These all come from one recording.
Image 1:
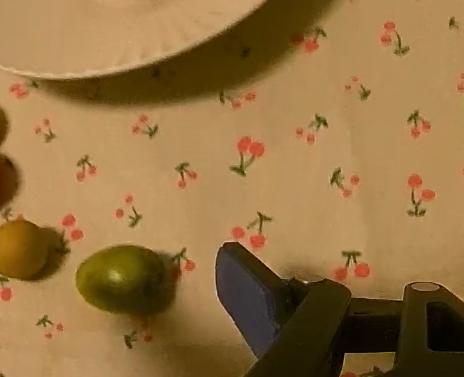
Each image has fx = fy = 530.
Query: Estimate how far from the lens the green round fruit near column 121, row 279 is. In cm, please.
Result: 19.4
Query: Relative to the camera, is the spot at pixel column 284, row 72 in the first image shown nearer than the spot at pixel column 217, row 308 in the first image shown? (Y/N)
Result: N.
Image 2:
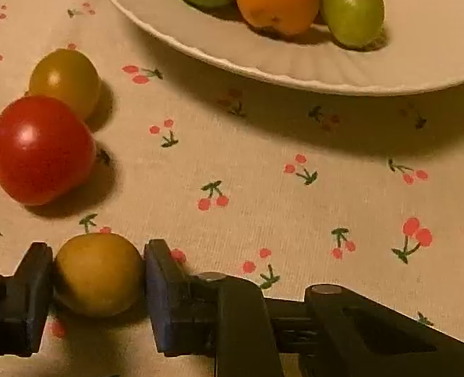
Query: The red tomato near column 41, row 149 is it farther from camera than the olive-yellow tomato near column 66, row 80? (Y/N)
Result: N.
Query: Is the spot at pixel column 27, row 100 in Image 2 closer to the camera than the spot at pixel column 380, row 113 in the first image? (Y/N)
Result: Y.
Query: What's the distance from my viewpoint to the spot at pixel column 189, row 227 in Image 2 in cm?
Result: 18.2
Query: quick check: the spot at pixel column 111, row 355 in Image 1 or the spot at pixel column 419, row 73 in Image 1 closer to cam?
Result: spot at pixel column 111, row 355 in Image 1
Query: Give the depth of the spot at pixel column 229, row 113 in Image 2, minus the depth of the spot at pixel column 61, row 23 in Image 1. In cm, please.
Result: -5.5
